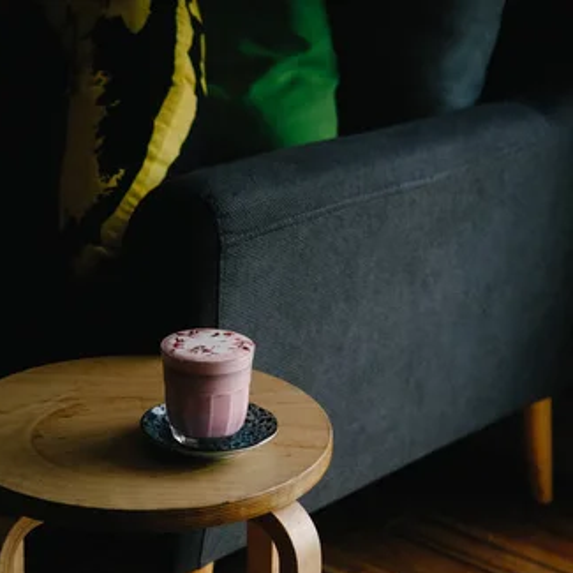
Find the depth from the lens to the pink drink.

1.83 meters.

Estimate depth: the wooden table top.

Depth: 1.89 meters.

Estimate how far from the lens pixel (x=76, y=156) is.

Estimated at 2.18 meters.

